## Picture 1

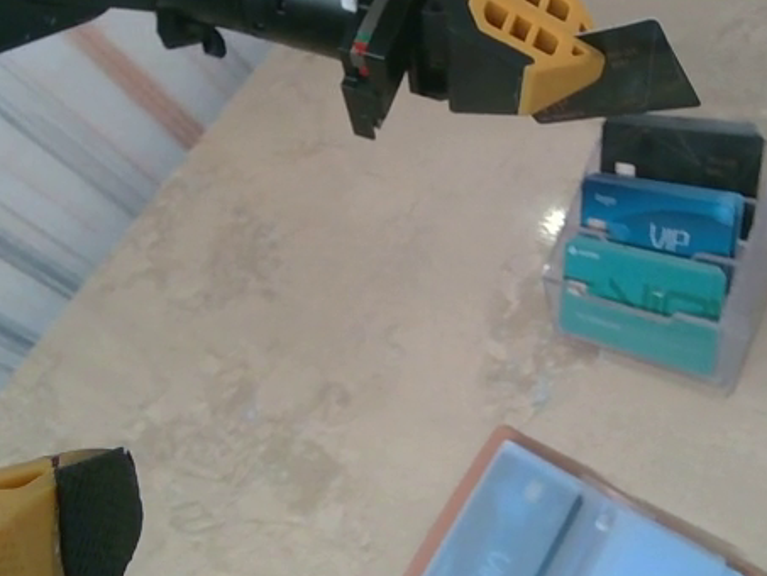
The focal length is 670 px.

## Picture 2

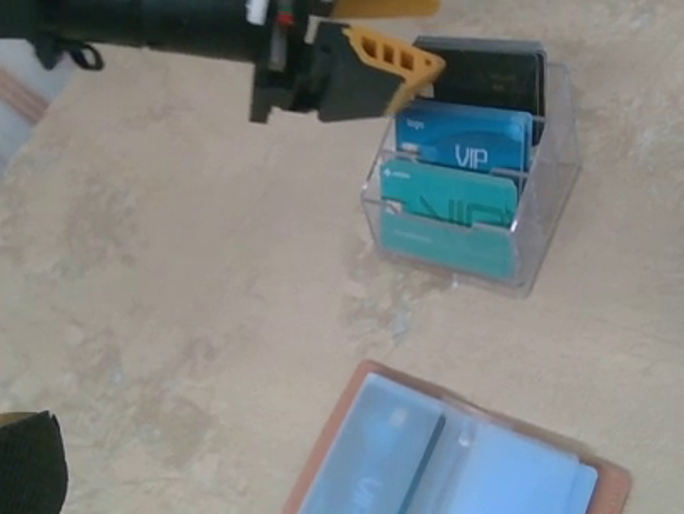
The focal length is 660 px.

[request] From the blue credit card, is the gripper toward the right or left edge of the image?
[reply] left
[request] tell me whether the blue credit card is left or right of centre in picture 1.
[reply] right
